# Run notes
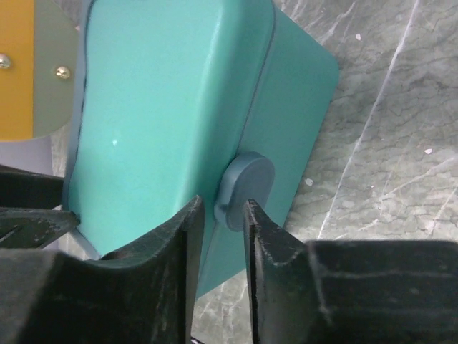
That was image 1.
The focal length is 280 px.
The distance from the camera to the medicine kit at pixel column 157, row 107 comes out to 0.155 m.
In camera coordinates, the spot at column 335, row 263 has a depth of 0.033 m.
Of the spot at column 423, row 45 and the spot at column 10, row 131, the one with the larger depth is the spot at column 10, row 131.
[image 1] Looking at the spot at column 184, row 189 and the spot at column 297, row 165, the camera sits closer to the spot at column 184, row 189.
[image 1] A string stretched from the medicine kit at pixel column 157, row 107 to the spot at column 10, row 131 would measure 0.394 m.
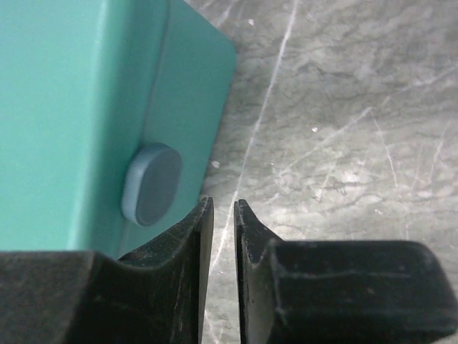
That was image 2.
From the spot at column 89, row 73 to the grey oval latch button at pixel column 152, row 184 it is 0.061 m.
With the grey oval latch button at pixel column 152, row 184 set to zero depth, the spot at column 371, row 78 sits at 0.069 m.
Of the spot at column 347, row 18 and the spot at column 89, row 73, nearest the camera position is the spot at column 89, row 73.
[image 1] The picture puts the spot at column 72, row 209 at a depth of 0.231 m.
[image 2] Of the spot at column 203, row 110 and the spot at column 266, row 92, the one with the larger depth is the spot at column 266, row 92.
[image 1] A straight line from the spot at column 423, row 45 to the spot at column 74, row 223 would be 0.300 m long.
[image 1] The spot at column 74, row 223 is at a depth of 0.223 m.
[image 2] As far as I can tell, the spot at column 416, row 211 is 0.227 m from the camera.
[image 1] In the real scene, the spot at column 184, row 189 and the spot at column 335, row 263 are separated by 0.120 m, point to point.
